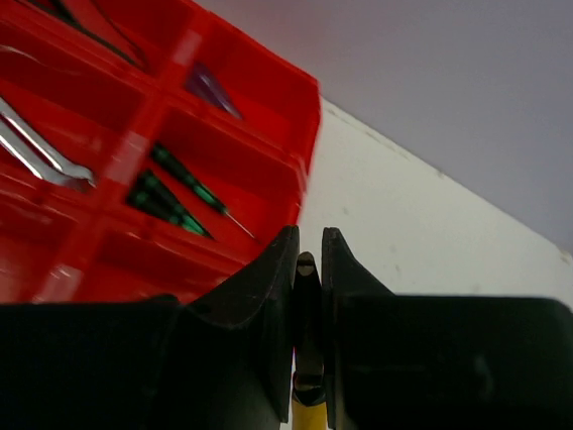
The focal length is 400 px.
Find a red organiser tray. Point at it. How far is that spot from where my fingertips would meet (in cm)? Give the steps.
Where the fingertips would meet: at (310, 236), depth ≈ 14.9 cm
Red organiser tray: at (73, 245), depth ≈ 25.4 cm
Ahead = object depth − fingertip depth = 25.4 − 14.9 = 10.5 cm
Right of the fingertips ≈ -15.9 cm
Down from the fingertips ≈ 1.8 cm
Straight-line distance = √(ahead² + right² + down²) = √(10.5² + (-15.9)² + 1.8²) = 19.1 cm
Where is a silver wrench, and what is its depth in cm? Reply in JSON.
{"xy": [73, 170], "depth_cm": 33.4}
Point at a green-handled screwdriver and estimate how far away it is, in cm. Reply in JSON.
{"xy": [162, 156], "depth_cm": 38.2}
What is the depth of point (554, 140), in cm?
57.8
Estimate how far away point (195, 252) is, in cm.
30.2
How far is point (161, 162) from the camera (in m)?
0.383
